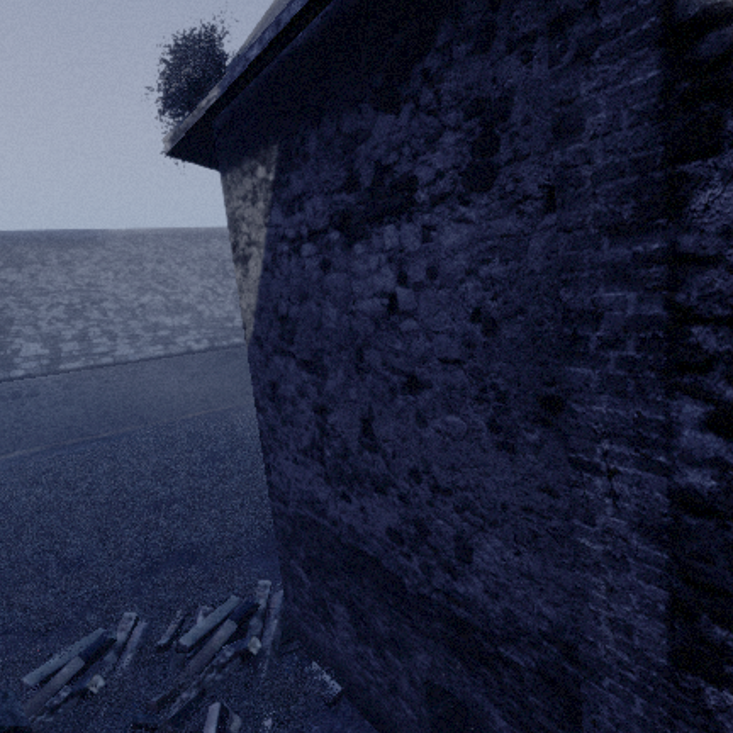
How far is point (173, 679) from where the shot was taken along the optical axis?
7.35 m

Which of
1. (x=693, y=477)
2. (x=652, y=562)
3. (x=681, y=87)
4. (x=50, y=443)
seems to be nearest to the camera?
(x=681, y=87)

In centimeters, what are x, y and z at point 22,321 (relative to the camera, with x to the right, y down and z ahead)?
(-1416, -187, 2473)

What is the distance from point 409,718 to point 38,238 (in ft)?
96.8

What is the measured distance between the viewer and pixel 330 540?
6.36 meters

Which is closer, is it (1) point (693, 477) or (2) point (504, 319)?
(1) point (693, 477)

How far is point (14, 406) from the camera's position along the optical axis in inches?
909

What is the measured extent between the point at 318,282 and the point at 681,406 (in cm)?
413

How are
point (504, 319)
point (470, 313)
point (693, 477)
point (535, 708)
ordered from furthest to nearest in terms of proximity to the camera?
point (535, 708), point (470, 313), point (504, 319), point (693, 477)

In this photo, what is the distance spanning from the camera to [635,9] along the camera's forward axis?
5.47 feet

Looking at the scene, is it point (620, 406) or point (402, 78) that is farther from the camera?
point (402, 78)

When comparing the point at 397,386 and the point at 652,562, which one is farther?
the point at 397,386

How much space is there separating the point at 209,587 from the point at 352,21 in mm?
8592

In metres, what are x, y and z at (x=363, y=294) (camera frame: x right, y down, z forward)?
(0.00, -0.62, 4.74)

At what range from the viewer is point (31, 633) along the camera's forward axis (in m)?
9.57

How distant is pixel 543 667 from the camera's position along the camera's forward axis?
368 cm

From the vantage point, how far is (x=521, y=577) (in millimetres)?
3693

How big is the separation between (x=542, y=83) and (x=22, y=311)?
88.7 ft

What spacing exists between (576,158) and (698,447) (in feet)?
3.71

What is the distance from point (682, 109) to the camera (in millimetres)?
1587

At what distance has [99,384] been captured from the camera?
24.4 metres

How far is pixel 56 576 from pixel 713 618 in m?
12.4

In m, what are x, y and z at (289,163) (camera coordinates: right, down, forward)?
(-0.73, -2.01, 5.55)
